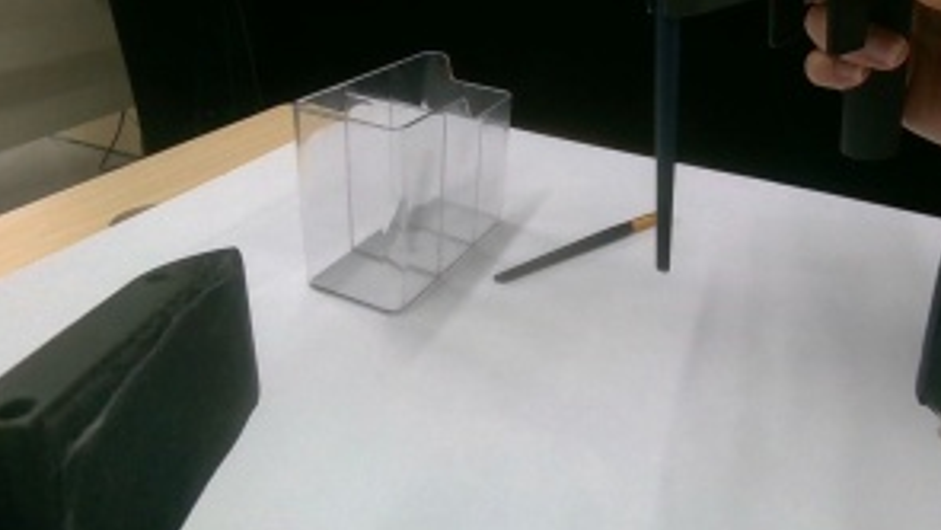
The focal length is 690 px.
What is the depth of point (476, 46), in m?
1.083
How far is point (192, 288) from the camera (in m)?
0.074
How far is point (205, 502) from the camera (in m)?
0.244
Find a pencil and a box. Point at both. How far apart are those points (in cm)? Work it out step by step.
Pencil: pixel (636, 225), depth: about 44.8 cm
Box: pixel (400, 132), depth: about 30.4 cm
Offset across the image: about 13.4 cm
Depth offset = 44.8 - 30.4 = 14.4 cm
Straight-line distance = sqrt(offset across the image^2 + depth offset^2) = sqrt(13.4^2 + 14.4^2) = 19.7 cm
